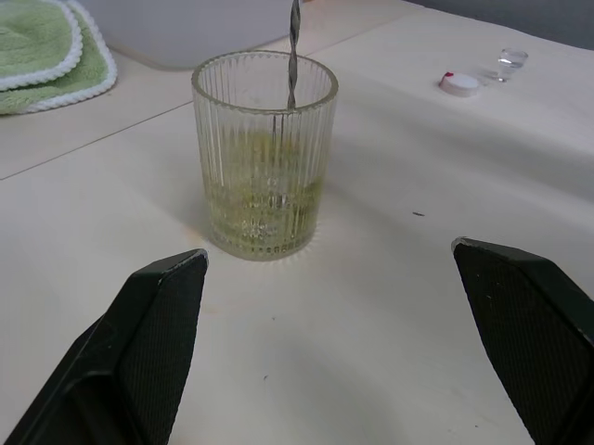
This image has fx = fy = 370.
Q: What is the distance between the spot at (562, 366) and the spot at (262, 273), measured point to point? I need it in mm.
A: ~156 mm.
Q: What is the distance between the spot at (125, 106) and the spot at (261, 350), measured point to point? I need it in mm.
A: ~265 mm.
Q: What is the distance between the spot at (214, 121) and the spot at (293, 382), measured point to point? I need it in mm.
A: ~121 mm.
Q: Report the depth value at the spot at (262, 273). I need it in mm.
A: ~204 mm.
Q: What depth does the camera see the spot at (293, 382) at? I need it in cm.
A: ~15.9 cm.
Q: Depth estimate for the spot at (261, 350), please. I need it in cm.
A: ~16.9 cm.
